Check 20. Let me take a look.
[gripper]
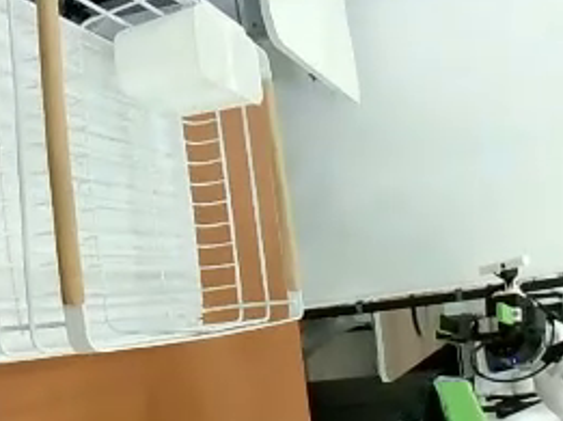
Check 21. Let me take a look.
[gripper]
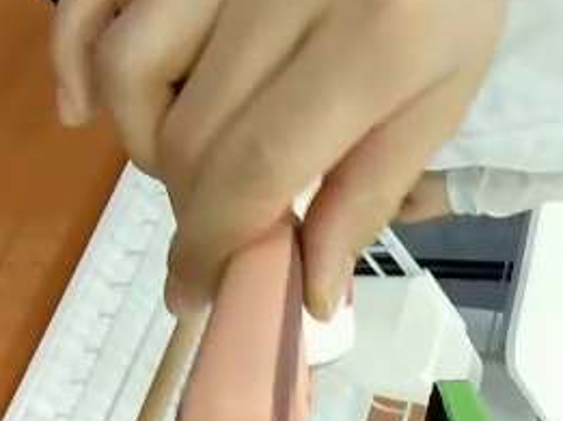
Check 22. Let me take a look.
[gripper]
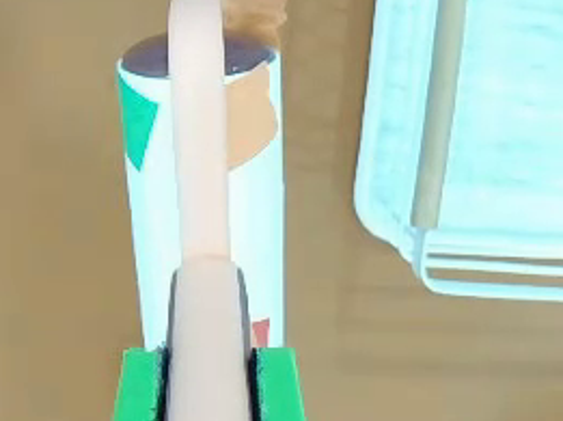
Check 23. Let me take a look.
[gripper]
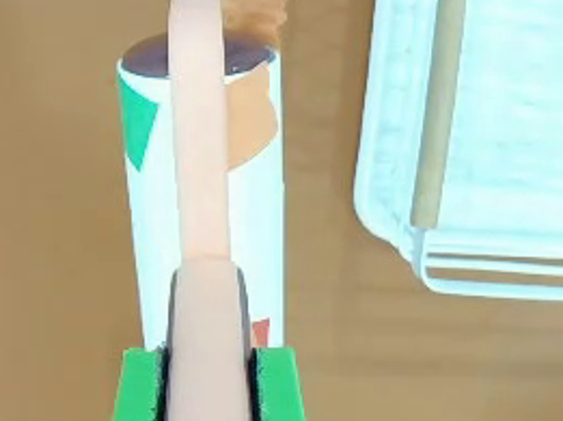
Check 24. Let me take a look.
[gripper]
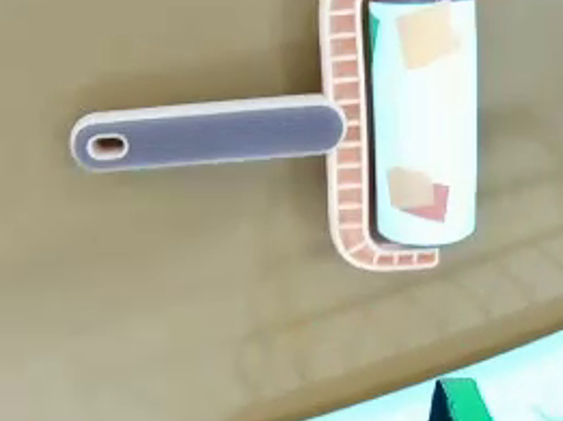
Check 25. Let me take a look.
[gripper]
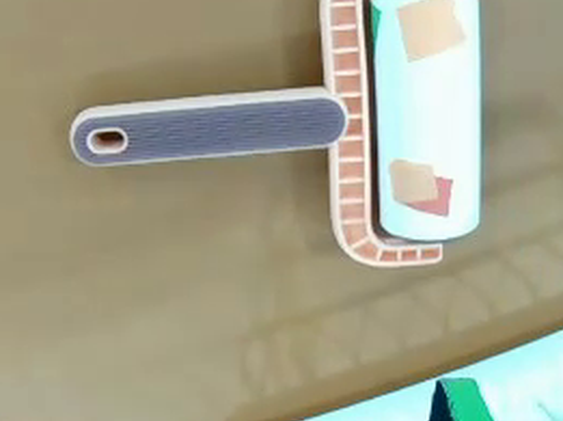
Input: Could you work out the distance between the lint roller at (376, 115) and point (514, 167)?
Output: Looks like 8 centimetres.
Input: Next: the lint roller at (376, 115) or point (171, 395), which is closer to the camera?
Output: The lint roller at (376, 115), it seems.
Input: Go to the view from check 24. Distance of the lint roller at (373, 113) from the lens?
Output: Roughly 32 centimetres from the viewpoint.
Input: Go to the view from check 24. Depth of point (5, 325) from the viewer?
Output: Approximately 35 centimetres.
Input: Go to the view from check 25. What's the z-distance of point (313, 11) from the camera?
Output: Somewhere near 32 centimetres.
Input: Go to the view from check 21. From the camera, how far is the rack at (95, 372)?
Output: Approximately 54 centimetres.
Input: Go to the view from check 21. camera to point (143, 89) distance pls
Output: About 19 centimetres from the camera.
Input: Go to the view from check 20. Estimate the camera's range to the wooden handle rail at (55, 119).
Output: Looks like 47 centimetres.
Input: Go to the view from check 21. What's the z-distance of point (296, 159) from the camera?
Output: Around 17 centimetres.
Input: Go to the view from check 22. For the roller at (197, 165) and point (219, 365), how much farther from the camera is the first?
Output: About 2 centimetres further away.
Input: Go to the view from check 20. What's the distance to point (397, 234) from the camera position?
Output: About 181 centimetres.
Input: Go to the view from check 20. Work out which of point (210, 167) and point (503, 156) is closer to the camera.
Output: Pretty sure it's point (210, 167).
